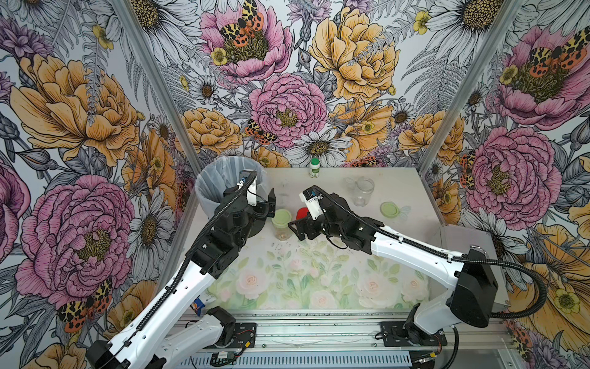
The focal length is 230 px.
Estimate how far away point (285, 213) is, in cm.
90.4
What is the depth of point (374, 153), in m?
1.205
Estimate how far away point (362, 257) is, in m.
0.933
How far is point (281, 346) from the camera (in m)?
0.741
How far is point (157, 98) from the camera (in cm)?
91.6
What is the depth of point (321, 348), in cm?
73.9
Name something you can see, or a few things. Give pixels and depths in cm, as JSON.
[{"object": "small green-cap white bottle", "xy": [314, 171], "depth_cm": 116.7}, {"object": "blue white small packet", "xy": [197, 305], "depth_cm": 78.6}]
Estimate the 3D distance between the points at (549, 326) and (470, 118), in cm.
72.1
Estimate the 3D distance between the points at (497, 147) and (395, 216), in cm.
44.2
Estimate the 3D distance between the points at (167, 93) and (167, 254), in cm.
65.8
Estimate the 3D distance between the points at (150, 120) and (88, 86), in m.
0.259
